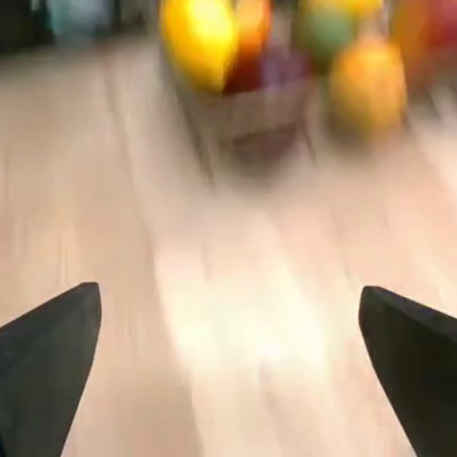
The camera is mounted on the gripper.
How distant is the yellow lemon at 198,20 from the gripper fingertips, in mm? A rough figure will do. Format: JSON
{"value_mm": 253}
